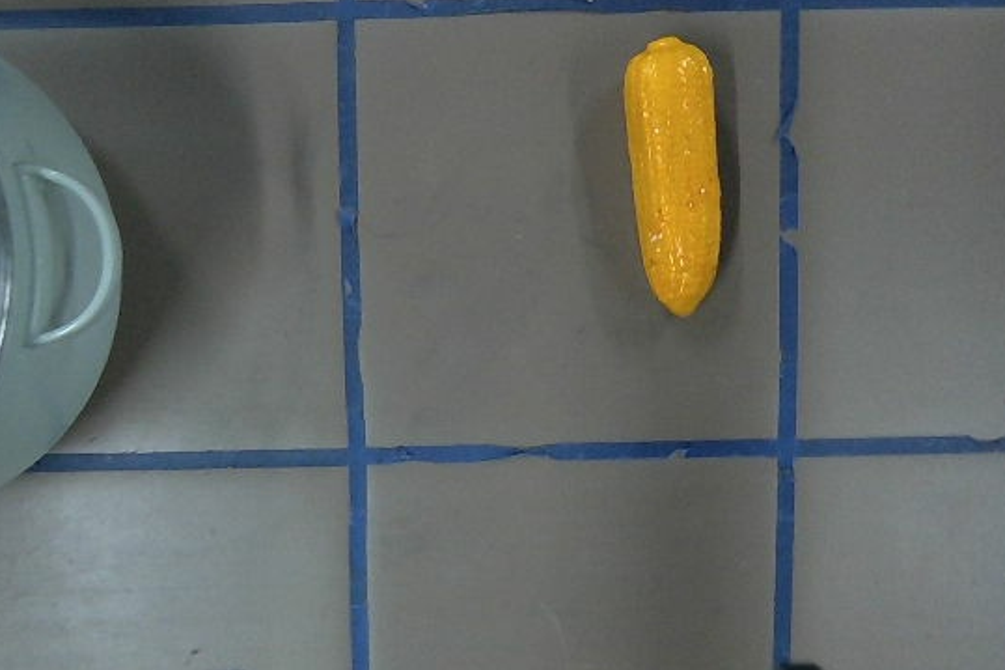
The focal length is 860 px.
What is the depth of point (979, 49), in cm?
45.6
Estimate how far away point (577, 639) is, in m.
0.48
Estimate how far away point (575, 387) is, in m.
0.47
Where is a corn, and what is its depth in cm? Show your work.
Pixel: (670, 77)
Edges: (665, 38), (682, 315)
Size in the image = sqrt((682 - 665)^2 + (315 - 38)^2) = 278 px
Actual size ≈ 13.8 cm
Distance = focal length * actual size / size in the image = 860 * 13.8 / 278 = 42.7 cm
